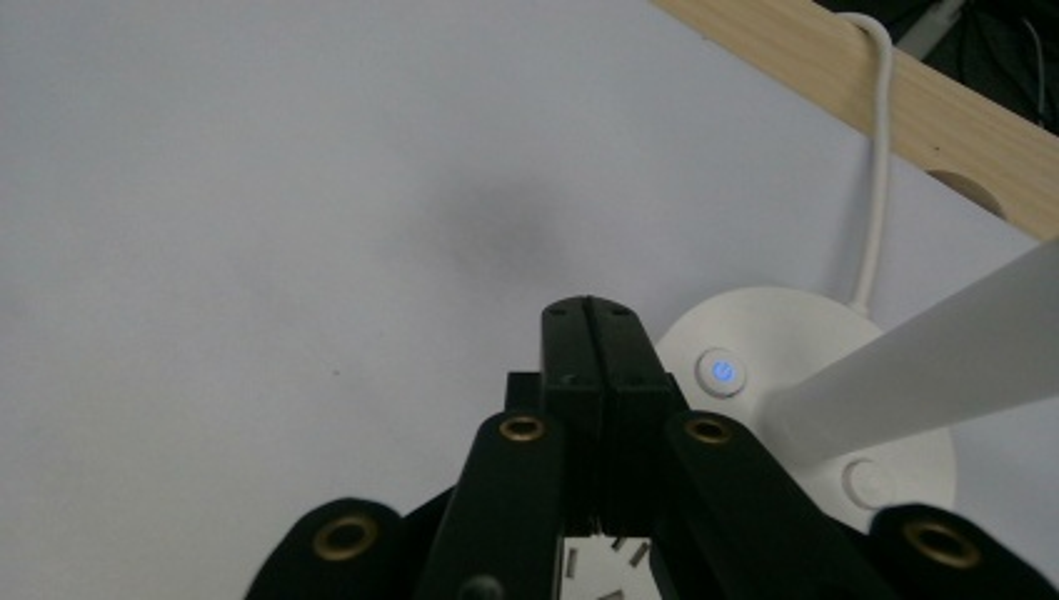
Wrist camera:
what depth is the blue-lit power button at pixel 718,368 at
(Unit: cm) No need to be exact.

18 centimeters.

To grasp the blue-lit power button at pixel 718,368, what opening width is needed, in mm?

15 millimeters.

